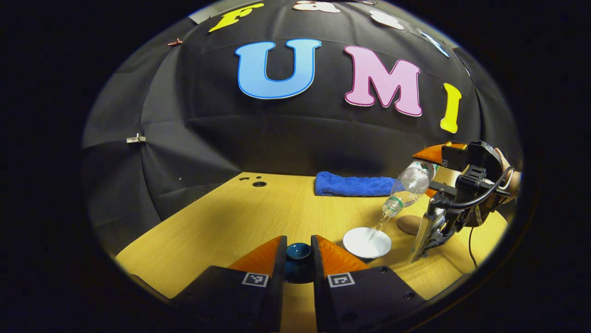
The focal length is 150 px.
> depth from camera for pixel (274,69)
16.2 in
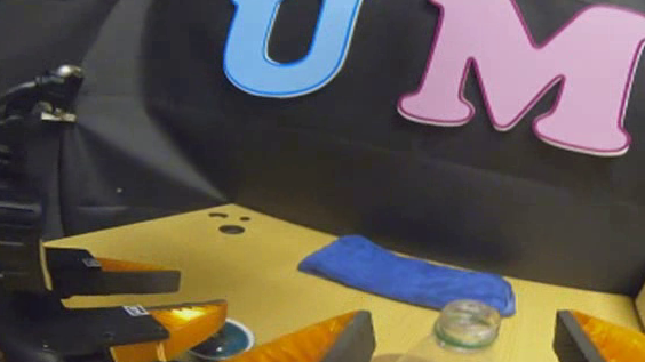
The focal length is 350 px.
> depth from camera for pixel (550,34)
15.5 in
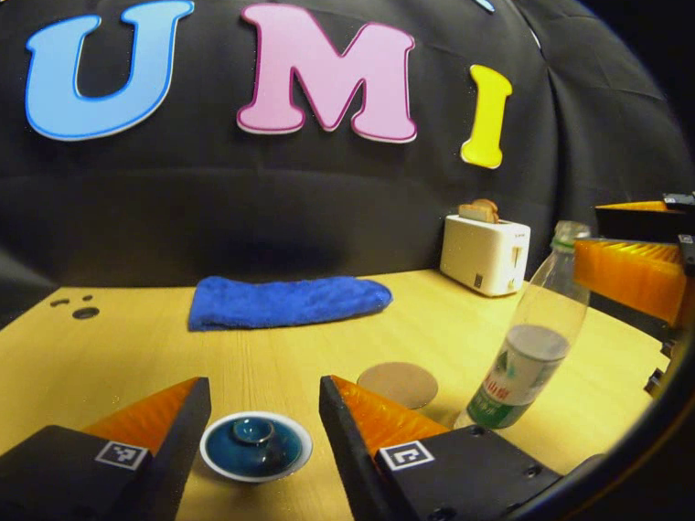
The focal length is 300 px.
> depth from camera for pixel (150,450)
2.4 in
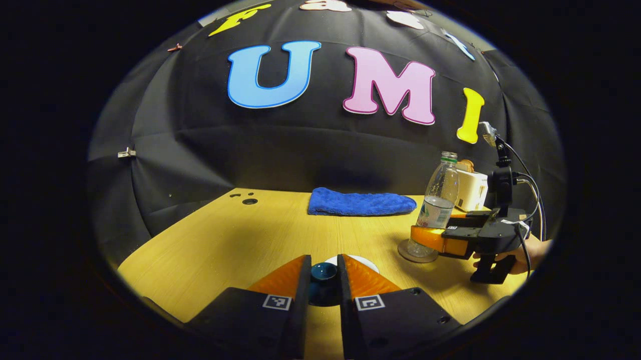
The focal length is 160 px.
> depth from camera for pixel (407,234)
13.8 in
